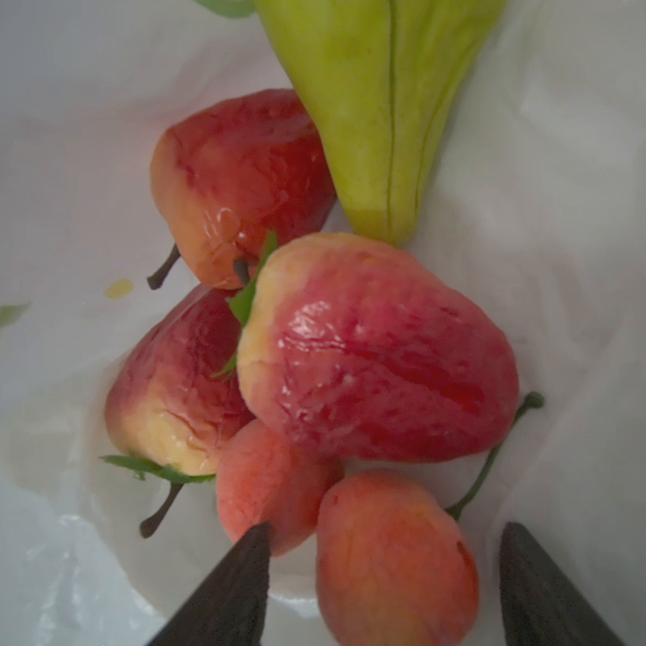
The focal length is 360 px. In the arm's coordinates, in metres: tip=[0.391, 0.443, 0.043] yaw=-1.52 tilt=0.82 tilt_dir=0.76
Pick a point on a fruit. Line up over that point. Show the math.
Fruit: pixel (395, 566)
Going straight down, the gripper lands at: (346, 529)
Offset right in the image ≈ 0.021 m
Offset up in the image ≈ 0.002 m
Image right, in the arm's axes = (cos(yaw), sin(yaw)) = (cos(-1.52), sin(-1.52)) = (0.051, -0.999)
Image up, in the arm's axes = (-sin(yaw), cos(yaw)) = (0.999, 0.051)
Move = offset right × image right + offset up × image up = 0.021 × (0.051, -0.999) + 0.002 × (0.999, 0.051) = (0.003, -0.021) m
Goal = tip + move = (0.391, 0.443) + (0.003, -0.021) = (0.394, 0.422) m
Distance to move = √(0.003² + (-0.021)²) = 0.021 m
Lined up before the move (within 0.02 m)? 0.021 ≥ 0.02, so no
